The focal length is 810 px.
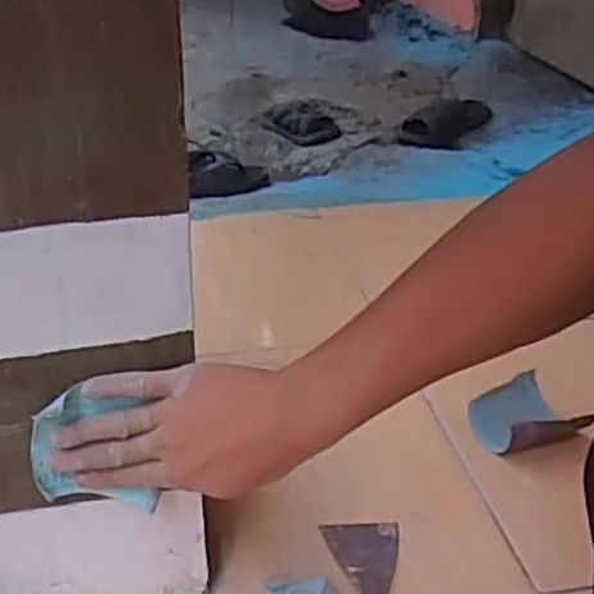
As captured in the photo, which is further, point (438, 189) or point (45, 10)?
point (438, 189)

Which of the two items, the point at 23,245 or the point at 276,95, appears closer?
the point at 23,245

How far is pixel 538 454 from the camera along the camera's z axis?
838 millimetres

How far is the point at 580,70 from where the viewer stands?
6.907ft

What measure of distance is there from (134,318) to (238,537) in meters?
0.291

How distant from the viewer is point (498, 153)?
180.3 cm

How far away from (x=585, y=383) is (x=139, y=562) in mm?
495

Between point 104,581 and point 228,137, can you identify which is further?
point 228,137

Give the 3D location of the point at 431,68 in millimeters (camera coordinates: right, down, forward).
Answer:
(378, -648, 2373)

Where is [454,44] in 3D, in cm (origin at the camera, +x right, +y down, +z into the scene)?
(46.9, -76.0, 252.4)

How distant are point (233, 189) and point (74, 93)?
3.803ft

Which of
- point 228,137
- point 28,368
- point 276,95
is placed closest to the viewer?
point 28,368

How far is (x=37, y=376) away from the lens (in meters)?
0.516

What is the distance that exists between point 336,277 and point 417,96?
1120 mm

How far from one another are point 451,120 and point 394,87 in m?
0.371

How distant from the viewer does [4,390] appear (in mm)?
515

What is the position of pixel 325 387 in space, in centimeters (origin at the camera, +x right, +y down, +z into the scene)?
(1.7, 5.7, 50.6)

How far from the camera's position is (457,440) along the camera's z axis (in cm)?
84.9

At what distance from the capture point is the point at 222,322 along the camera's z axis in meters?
1.117

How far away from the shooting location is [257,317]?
3.690 ft

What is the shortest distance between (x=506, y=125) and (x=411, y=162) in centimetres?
33.7

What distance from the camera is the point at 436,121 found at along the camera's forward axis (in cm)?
190.4

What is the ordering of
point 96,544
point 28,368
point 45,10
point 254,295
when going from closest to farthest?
point 45,10, point 28,368, point 96,544, point 254,295
